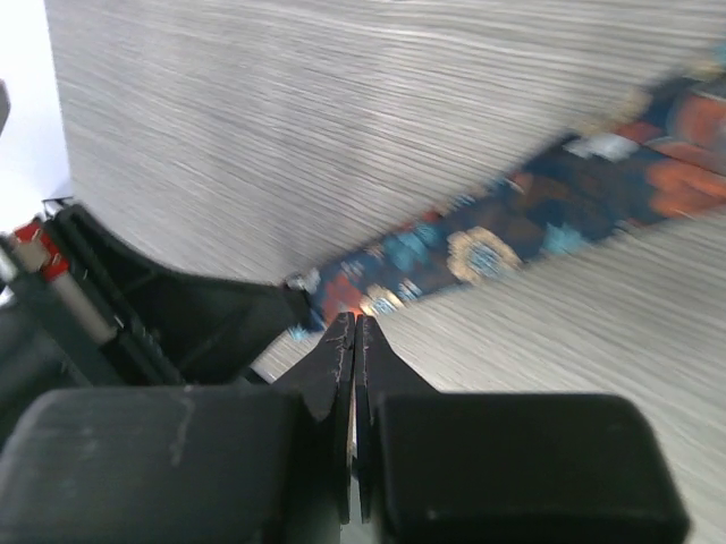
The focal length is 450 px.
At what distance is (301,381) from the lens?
88 millimetres

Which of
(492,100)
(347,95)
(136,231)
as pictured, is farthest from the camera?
(136,231)

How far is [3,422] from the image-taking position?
15.0 cm

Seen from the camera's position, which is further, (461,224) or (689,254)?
(461,224)

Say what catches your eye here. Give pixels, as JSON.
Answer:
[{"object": "tie", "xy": [509, 232]}]

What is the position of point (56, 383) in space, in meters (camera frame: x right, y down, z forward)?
(-0.112, 0.041, 0.160)

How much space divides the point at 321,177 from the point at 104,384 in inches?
5.21

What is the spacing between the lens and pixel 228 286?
20.8cm

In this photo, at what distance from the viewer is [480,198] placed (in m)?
0.17

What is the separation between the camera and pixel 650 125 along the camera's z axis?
12.7 cm

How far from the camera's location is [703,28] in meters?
0.12

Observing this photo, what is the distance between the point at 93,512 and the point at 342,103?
199 millimetres

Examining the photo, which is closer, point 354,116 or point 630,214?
point 630,214

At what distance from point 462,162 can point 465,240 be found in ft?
0.10

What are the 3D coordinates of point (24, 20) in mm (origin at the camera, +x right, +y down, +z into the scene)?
(-310, -229, 402)

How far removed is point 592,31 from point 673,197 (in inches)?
2.26

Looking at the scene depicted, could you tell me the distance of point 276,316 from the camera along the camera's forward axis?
225 millimetres

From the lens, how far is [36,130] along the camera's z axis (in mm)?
460
